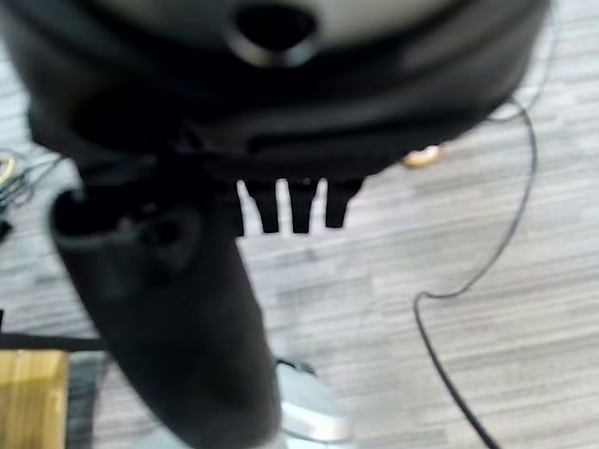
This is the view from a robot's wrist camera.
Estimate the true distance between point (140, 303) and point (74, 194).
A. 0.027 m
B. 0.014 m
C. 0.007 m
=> A
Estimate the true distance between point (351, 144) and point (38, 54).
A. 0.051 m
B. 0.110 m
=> A
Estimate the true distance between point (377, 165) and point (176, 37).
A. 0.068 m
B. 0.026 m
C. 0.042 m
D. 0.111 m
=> C
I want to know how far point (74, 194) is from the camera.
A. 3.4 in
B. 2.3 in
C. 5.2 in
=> B
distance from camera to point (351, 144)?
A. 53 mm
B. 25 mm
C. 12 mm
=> A
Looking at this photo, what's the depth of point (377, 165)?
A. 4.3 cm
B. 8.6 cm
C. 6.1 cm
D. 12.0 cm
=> C
